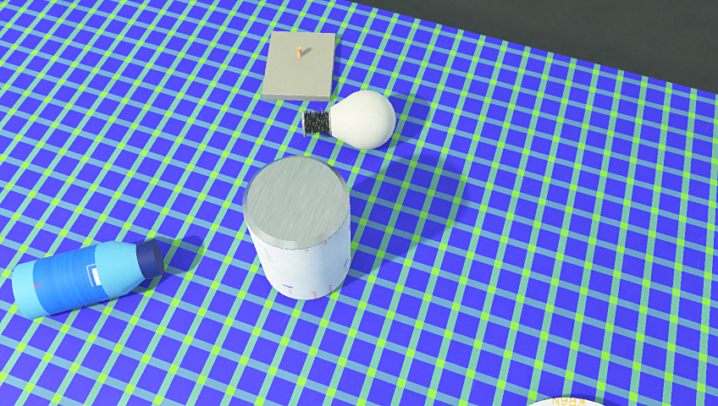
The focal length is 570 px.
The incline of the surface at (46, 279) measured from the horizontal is 14°.
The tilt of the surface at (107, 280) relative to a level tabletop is 47°.
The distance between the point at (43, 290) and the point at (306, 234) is 0.214 meters.
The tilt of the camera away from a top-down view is 29°.
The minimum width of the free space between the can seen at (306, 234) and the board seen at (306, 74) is 0.134 meters.
